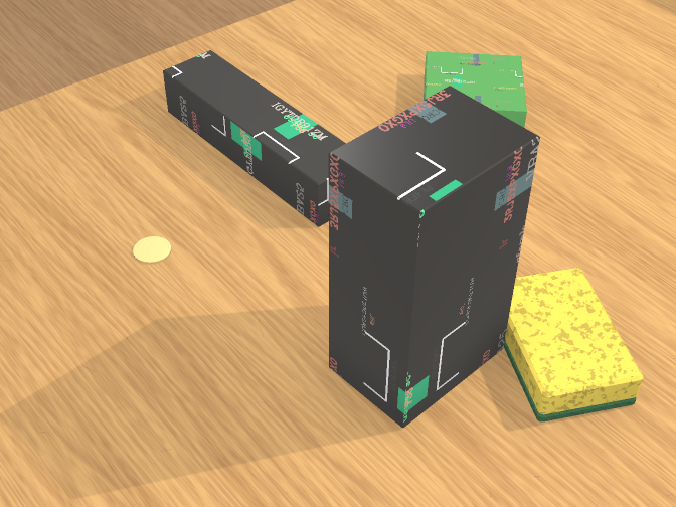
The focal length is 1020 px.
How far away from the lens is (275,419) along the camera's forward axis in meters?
0.598

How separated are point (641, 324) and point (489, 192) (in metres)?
0.198

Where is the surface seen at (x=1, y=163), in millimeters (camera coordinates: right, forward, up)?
(-252, 773, 67)

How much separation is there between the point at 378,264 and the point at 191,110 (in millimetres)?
315

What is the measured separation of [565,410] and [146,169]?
36.2cm

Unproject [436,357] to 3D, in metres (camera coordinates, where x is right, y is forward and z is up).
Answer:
(0.055, 0.574, -0.059)

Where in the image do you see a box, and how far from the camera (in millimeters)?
[425, 248], 501 millimeters

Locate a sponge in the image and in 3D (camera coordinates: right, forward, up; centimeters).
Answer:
(567, 348), at (13.7, 60.5, -5.7)

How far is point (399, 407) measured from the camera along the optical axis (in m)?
0.584

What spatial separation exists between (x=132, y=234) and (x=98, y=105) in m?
0.164

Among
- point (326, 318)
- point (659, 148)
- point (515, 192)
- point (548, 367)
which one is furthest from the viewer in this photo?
point (659, 148)

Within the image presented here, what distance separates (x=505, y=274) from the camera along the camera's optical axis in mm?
583

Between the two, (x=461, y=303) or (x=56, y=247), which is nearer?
(x=461, y=303)

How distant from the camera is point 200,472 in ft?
1.875

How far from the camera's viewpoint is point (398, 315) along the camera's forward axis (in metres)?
0.537

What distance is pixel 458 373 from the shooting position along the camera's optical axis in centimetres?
60.8

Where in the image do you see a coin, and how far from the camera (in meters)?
(152, 249), 0.701 meters

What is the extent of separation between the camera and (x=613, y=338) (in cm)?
61.1

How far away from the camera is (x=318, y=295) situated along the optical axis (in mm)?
673

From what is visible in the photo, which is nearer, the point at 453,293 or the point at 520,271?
the point at 453,293
